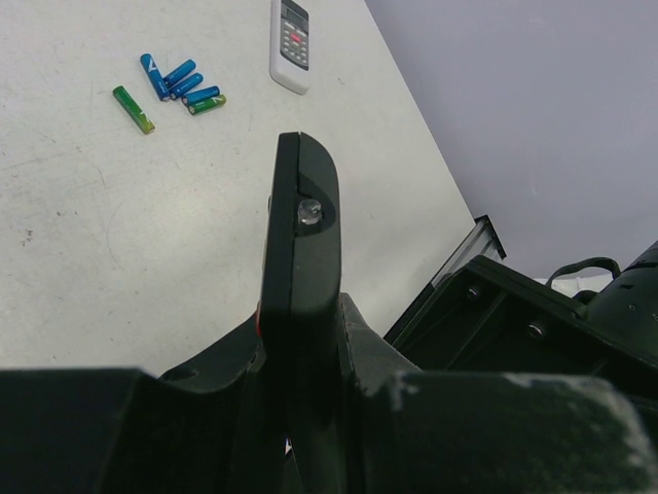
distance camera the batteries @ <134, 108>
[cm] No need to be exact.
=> 35 centimeters
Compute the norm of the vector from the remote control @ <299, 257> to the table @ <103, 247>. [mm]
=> 287 millimeters
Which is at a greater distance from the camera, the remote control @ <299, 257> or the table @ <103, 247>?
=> The table
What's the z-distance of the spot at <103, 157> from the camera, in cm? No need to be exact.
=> 33 centimeters
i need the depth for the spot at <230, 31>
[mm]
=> 458 millimeters
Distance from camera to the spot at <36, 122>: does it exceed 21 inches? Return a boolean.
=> False
